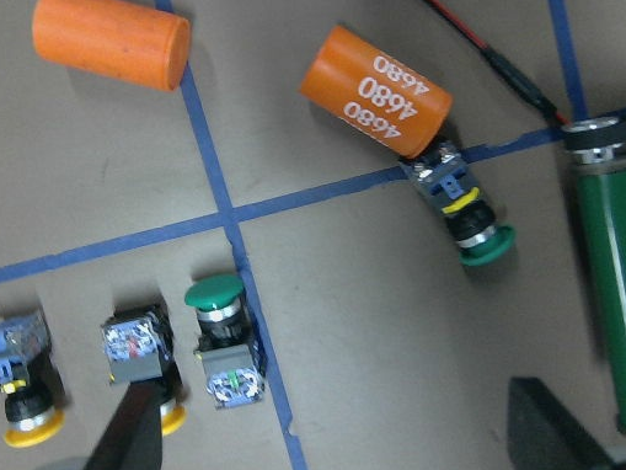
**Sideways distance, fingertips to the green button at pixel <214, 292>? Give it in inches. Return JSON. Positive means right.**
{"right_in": -2.3}

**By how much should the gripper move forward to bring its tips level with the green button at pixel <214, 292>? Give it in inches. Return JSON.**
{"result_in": 7.7}

